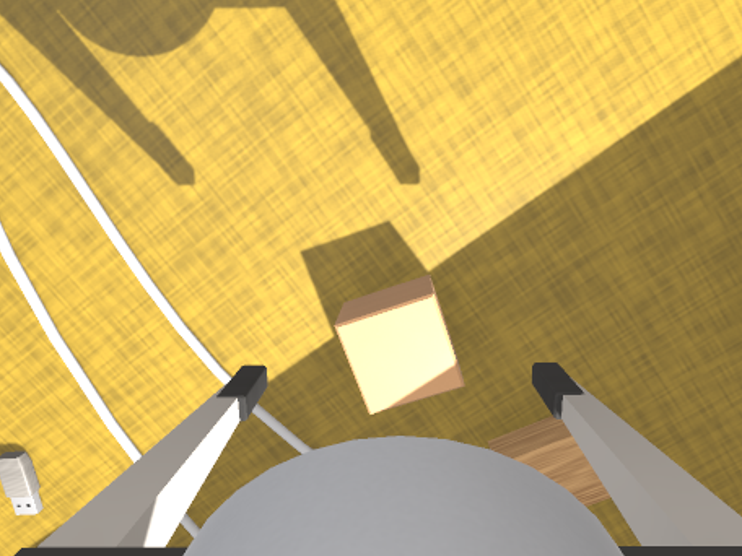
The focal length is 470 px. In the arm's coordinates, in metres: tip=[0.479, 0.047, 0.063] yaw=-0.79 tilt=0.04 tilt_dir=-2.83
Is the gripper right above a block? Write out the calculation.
Block: at (399, 345)
Where the gripper would land: (400, 328)
Gap right in the picture: about 0.000 m
Gap up in the picture: about -0.007 m
Picture right, in the arm's axes = (cos(yaw), sin(yaw)) = (cos(-0.79), sin(-0.79)) = (0.704, -0.710)
Picture up, in the arm's axes = (-sin(yaw), cos(yaw)) = (0.710, 0.704)
Move = gap right * picture right + gap up * picture up = 0.000 * (0.704, -0.710) + (-0.007) * (0.710, 0.704) = (-0.005, -0.005) m
Goal = tip + move = (0.479, 0.047) + (-0.005, -0.005) = (0.474, 0.042) m
Distance to move = sqrt((-0.005)^2 + (-0.005)^2) = 0.007 m
Lined up (within 0.02 m)? 0.007 < 0.02, so yes
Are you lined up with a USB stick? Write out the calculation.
USB stick: at (20, 482)
Where the gripper would land: (400, 328)
Gap right in the picture: about -0.198 m
Gap up in the picture: about -0.094 m
Picture right, in the arm's axes = (cos(yaw), sin(yaw)) = (cos(-0.79), sin(-0.79)) = (0.704, -0.710)
Picture up, in the arm's axes = (-sin(yaw), cos(yaw)) = (0.710, 0.704)
Move = gap right * picture right + gap up * picture up = -0.198 * (0.704, -0.710) + (-0.094) * (0.710, 0.704) = (-0.206, 0.074) m
Goal = tip + move = (0.479, 0.047) + (-0.206, 0.074) = (0.273, 0.121) m
Distance to move = sqrt((-0.206)^2 + 0.074^2) = 0.219 m
Lined up (within 0.02 m)? 0.219 >= 0.02, so no
